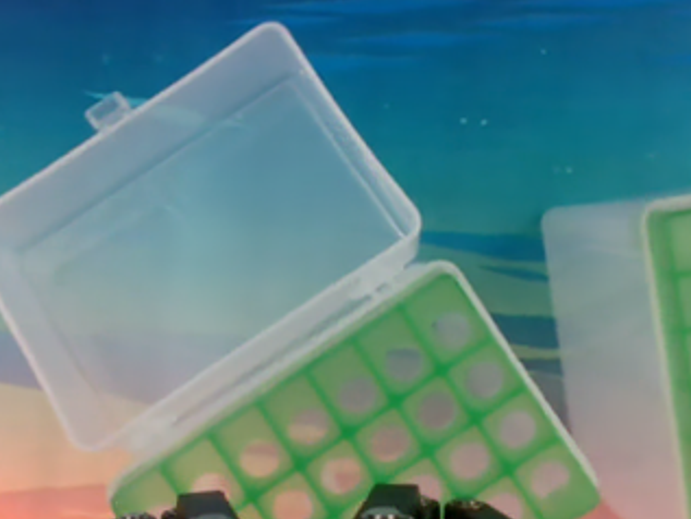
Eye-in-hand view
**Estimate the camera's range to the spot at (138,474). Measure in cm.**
28.6 centimetres

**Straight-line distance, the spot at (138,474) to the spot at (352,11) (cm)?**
22.1 centimetres

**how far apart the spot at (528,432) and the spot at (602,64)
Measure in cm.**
19.7 centimetres

